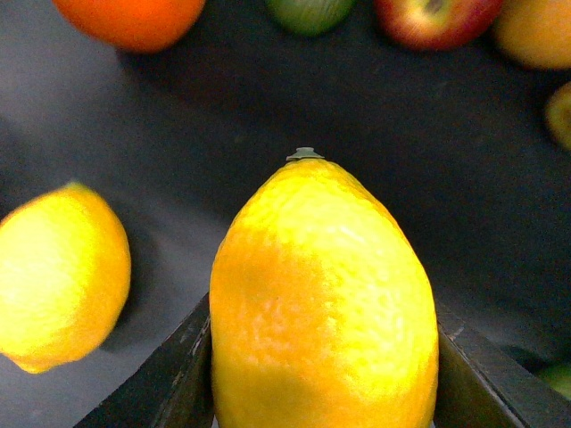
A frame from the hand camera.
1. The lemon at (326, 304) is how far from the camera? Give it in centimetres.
6.6 centimetres.
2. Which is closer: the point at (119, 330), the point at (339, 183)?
The point at (339, 183).
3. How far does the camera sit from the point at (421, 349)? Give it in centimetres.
6.9 centimetres.
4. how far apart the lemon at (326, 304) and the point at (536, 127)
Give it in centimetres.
25.6 centimetres.
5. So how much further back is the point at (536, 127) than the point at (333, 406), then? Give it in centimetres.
18.1 centimetres.
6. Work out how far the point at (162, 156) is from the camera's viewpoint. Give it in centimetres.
24.5 centimetres.
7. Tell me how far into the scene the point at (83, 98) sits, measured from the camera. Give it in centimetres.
25.8 centimetres.
